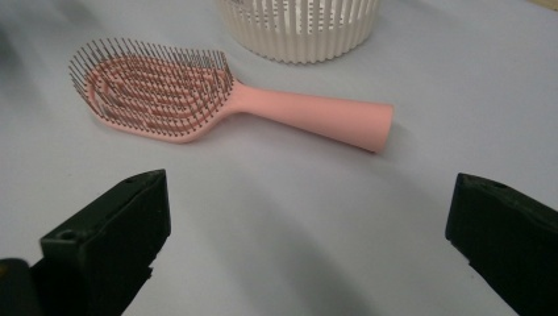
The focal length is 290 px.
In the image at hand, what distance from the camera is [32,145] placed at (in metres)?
0.215

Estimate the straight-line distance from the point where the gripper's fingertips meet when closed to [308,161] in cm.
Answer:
7.7

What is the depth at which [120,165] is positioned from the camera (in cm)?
19.9

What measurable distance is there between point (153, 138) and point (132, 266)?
6.09 inches

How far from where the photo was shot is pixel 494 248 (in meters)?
0.073

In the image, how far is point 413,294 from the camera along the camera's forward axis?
143mm

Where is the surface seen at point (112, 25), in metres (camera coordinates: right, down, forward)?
(-0.169, -0.135, 0.289)

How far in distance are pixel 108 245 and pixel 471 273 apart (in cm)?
16.5

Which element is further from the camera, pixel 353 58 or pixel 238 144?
pixel 353 58

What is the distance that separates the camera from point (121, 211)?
0.066 metres

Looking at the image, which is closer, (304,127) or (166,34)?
(304,127)

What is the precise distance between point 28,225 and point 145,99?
0.110m

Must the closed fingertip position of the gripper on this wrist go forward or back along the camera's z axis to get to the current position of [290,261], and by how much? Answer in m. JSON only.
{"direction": "forward", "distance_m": 0.044}

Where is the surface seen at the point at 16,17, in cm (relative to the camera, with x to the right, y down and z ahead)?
(-28.5, -15.2, 31.0)

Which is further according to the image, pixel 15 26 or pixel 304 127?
pixel 15 26

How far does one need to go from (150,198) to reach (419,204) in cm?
14.8

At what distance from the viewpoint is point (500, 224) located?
71mm

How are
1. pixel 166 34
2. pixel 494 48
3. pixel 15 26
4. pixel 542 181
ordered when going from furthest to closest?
pixel 15 26
pixel 166 34
pixel 494 48
pixel 542 181

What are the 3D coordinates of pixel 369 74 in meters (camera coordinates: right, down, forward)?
(0.071, -0.066, 0.224)

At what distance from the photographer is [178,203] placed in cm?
18.0

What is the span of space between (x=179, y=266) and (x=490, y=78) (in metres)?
0.252

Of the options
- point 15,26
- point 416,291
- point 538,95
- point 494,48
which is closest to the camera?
point 416,291

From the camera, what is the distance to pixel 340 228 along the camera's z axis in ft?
0.537

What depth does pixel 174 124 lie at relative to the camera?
0.654 ft

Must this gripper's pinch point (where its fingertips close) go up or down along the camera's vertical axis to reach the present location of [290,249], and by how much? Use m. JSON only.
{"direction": "down", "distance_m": 0.045}

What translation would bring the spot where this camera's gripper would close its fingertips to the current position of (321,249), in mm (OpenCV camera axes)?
(15, 44, 46)

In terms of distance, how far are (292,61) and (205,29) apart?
102 millimetres
